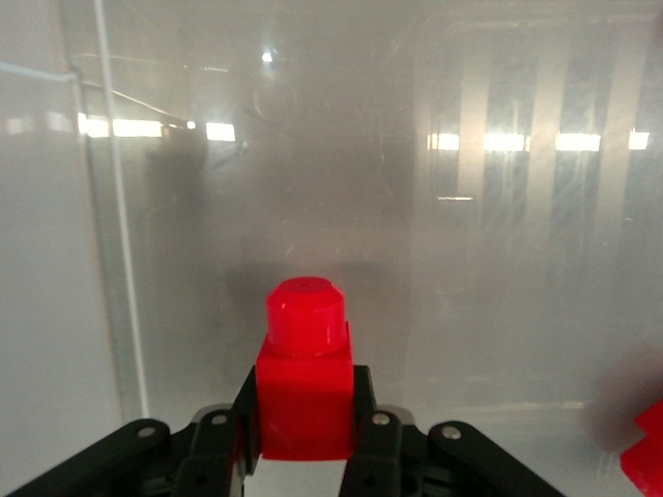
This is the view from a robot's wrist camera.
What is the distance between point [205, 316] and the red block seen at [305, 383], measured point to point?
7.2 centimeters
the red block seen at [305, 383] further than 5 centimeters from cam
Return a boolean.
True
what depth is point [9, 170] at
16.1 centimeters
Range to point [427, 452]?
10.9 centimeters
